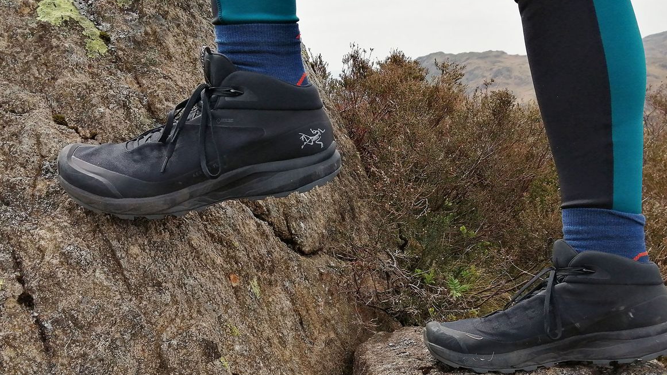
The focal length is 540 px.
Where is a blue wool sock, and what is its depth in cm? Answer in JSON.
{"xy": [264, 49], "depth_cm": 57.0}
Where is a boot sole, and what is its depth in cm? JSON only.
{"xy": [220, 187], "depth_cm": 57.7}
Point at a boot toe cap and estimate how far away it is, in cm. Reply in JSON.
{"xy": [83, 174], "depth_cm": 54.1}
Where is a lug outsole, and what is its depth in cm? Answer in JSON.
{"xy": [215, 201], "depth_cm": 58.2}
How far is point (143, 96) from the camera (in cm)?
71.5
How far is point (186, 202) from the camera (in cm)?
57.3
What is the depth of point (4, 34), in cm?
65.4
